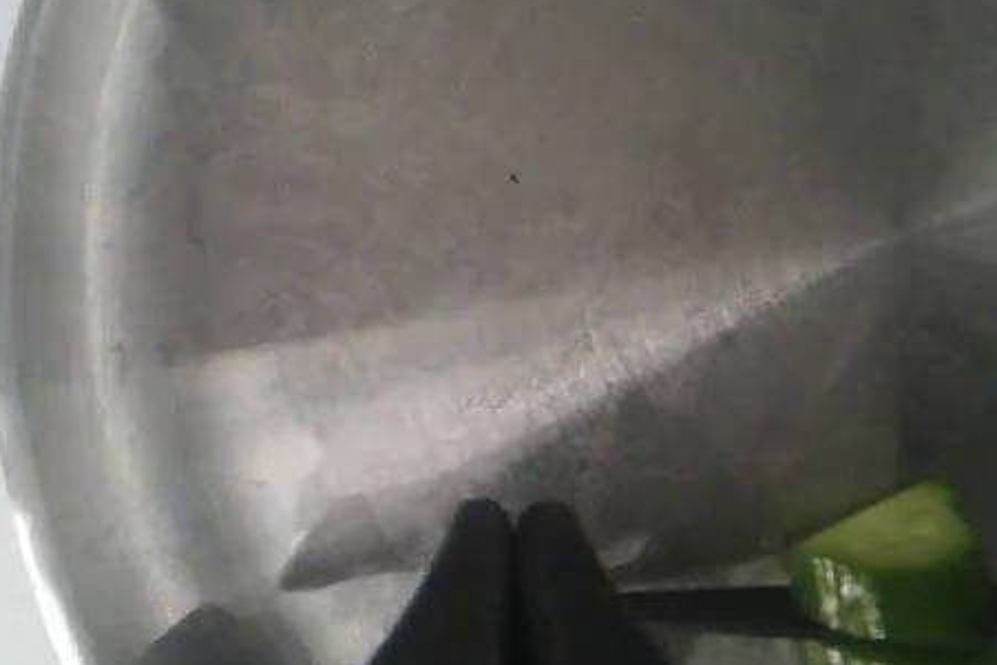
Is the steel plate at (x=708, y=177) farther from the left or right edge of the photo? Left
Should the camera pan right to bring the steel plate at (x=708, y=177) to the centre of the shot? Yes
